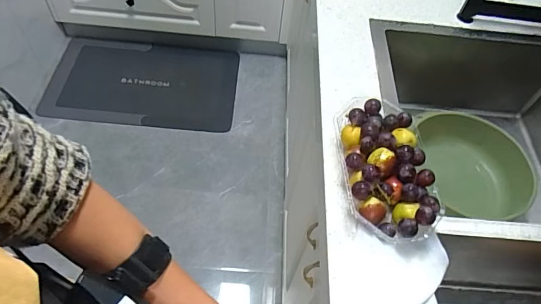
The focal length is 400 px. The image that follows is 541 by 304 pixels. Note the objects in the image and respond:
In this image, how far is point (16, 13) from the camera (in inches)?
58.83

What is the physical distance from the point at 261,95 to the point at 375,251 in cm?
134.4

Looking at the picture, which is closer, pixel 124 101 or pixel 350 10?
pixel 350 10

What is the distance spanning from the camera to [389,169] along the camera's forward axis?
51.2cm

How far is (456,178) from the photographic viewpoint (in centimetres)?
80.8

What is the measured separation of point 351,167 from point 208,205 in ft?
3.328

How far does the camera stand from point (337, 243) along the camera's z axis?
0.498 meters

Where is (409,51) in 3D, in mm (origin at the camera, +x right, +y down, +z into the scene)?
(277, -201, 804)

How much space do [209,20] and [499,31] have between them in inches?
47.56

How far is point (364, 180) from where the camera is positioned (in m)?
0.496

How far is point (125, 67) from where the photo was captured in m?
1.755

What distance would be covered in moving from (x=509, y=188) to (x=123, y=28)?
1.584 meters

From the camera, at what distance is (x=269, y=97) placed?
5.791ft

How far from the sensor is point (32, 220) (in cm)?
32.0

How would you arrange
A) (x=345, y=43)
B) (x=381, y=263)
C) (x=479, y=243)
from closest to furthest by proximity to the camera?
1. (x=381, y=263)
2. (x=479, y=243)
3. (x=345, y=43)

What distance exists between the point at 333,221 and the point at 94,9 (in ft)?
5.107

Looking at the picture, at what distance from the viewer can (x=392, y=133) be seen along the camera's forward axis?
538 millimetres

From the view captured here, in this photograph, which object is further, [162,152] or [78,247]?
[162,152]

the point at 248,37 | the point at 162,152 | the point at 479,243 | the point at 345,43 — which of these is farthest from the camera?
the point at 248,37

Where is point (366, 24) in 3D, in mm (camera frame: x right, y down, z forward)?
(175, -233, 738)

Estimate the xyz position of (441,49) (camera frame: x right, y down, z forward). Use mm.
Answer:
(337, -202, 795)

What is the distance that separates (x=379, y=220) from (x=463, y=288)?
0.893ft

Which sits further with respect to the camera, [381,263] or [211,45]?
[211,45]
